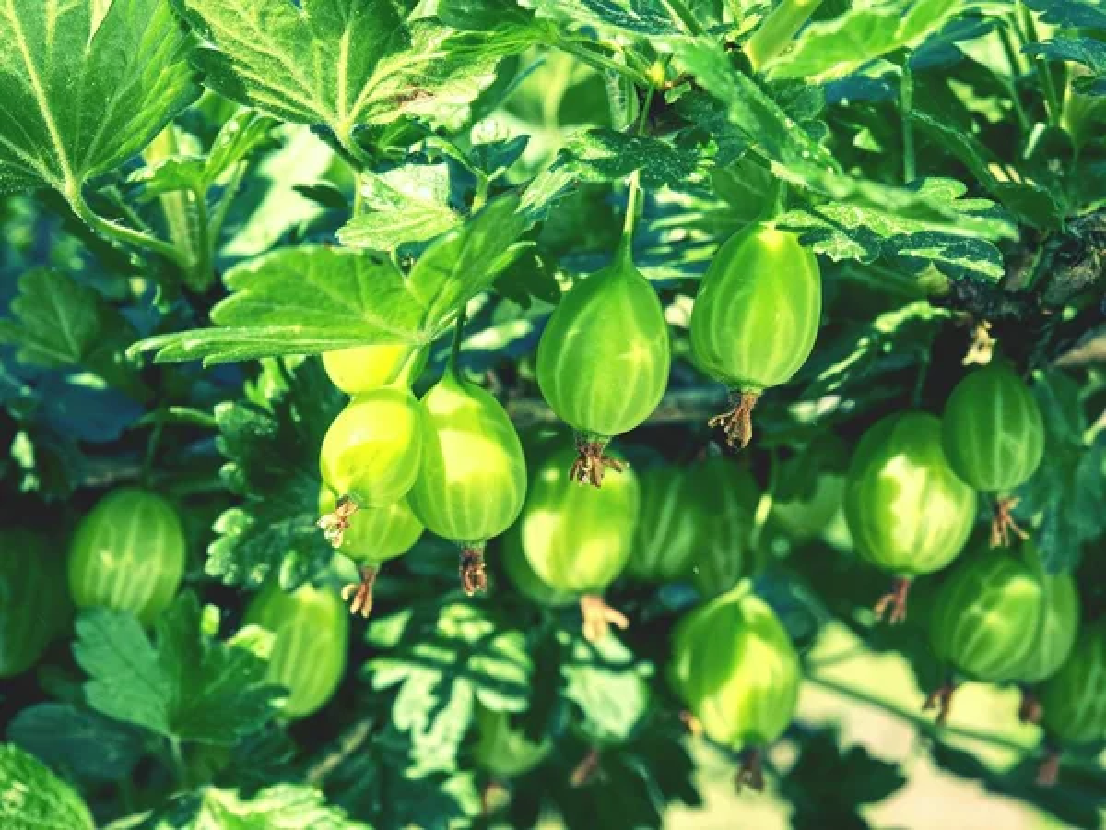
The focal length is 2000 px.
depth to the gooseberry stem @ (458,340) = 25.4 centimeters.
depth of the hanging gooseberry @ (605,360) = 24.2 centimeters.
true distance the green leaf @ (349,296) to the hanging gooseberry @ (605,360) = 3.3 centimeters.
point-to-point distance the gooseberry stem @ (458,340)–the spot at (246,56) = 4.4 centimeters.
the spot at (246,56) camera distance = 24.7 centimeters.
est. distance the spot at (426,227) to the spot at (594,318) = 2.3 centimeters.
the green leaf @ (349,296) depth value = 23.0 centimeters.
